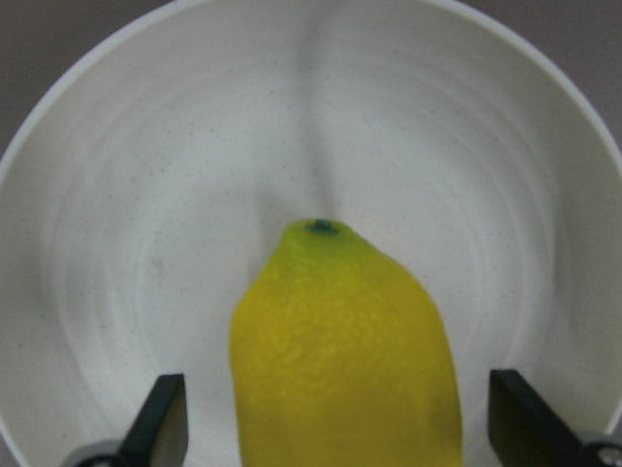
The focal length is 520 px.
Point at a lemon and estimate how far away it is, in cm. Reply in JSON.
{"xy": [343, 365], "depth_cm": 11.7}
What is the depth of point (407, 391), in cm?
11.7
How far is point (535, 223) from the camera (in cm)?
16.7
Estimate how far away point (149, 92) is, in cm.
15.1
